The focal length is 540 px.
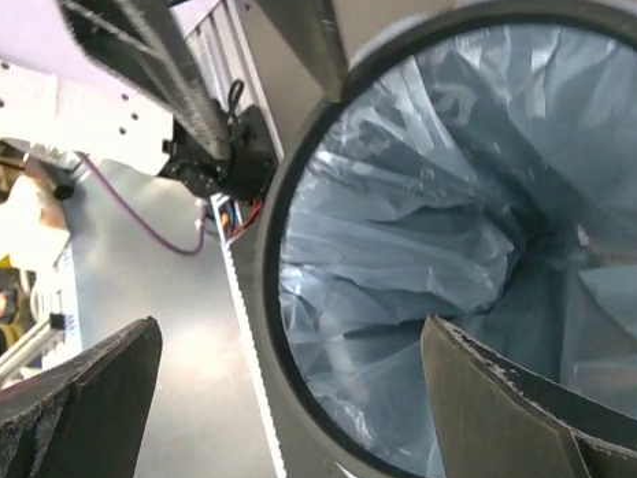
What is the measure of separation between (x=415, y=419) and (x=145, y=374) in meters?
0.147

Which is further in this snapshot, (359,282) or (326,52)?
(359,282)

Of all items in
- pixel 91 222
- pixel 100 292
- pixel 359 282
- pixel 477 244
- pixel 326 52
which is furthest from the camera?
pixel 91 222

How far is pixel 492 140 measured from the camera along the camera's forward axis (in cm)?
29.6

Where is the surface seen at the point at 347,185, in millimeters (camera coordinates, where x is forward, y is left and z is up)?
(278, -15, 27)

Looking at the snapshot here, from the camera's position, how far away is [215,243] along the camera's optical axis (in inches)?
26.73

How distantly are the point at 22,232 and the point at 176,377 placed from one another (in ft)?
1.379

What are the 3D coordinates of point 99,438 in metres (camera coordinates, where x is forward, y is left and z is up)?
(0.099, 0.042, -0.038)

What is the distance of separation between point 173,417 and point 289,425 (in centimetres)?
19.4

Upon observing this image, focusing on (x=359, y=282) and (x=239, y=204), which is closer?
(x=359, y=282)

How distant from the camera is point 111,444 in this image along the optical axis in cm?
10.6

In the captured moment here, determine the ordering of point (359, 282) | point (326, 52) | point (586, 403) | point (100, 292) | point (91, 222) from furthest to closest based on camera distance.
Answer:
point (91, 222), point (100, 292), point (359, 282), point (326, 52), point (586, 403)

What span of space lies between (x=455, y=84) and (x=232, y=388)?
0.460 meters

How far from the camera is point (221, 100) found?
0.734 metres

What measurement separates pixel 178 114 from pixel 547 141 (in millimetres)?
188

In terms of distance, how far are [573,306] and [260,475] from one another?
0.370m

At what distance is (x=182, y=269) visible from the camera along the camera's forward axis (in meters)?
0.711

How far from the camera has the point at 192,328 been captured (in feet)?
2.209

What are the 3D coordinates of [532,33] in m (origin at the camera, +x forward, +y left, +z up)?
(0.208, -0.081, 0.078)

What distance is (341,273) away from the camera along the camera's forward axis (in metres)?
0.272

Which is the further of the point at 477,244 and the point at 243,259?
the point at 243,259

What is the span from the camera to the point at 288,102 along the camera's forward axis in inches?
25.74

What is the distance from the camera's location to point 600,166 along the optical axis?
0.887 feet
